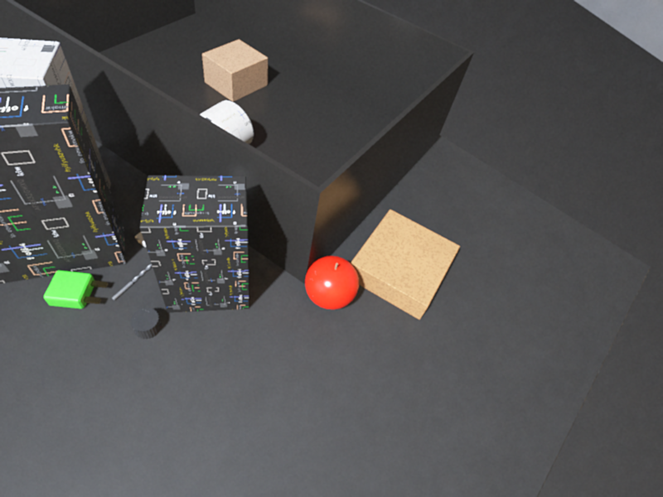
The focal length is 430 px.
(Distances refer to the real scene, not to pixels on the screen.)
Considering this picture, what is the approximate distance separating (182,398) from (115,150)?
0.397 m

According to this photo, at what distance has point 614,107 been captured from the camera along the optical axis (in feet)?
7.940

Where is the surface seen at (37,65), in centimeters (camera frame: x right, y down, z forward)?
(-29.0, -18.1, 42.9)

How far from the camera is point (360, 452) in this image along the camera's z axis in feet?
1.488

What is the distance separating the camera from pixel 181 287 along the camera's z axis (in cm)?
47.6

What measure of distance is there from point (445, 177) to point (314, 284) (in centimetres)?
34.6

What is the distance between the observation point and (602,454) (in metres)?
1.239

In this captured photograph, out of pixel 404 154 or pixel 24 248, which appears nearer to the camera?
pixel 24 248

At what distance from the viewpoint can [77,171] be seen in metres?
0.419

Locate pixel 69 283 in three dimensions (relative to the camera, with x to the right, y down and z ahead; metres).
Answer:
(-0.302, 0.040, 0.500)

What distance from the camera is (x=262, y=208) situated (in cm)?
51.3

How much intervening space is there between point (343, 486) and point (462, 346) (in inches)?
8.72

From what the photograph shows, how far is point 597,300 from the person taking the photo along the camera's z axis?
2.037 ft

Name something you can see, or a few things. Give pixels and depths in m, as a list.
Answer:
- charger (72, 290): 0.496 m
- box (404, 262): 0.568 m

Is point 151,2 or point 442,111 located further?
point 151,2

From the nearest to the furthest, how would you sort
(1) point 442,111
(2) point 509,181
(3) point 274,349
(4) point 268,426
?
(4) point 268,426, (3) point 274,349, (1) point 442,111, (2) point 509,181

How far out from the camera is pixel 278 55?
87.6 centimetres

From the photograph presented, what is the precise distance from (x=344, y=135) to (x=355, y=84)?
12.2 centimetres
